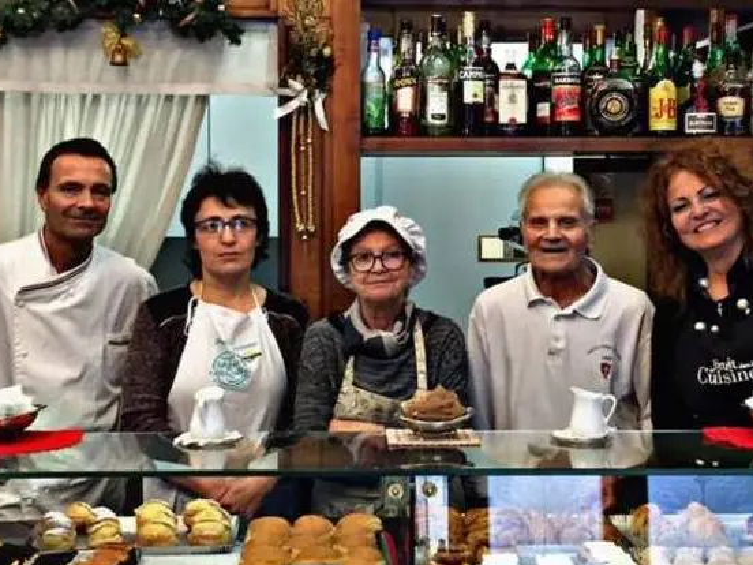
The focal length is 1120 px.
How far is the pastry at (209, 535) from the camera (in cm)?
182.6
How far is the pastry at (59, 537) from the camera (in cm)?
183.3
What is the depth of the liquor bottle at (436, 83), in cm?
310.7
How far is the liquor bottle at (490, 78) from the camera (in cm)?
315.2
